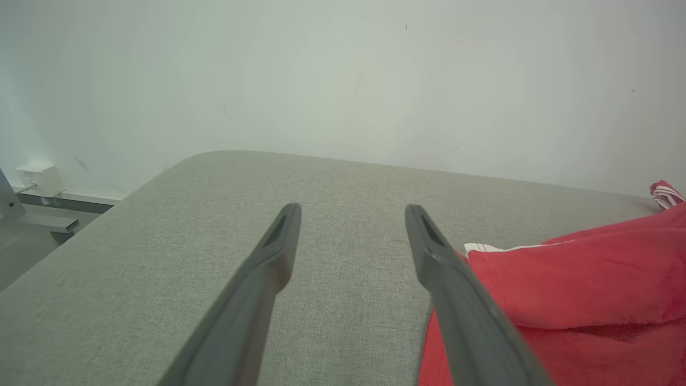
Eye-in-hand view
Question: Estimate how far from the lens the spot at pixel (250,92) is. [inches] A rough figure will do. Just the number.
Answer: 24

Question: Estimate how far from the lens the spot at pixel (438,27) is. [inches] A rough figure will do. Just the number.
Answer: 21

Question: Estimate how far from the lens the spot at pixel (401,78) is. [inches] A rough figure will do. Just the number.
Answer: 23

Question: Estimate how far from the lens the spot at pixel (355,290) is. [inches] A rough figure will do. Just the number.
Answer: 9

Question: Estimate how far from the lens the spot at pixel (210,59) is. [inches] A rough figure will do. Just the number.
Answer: 23

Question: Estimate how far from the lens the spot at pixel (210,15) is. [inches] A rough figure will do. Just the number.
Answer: 21

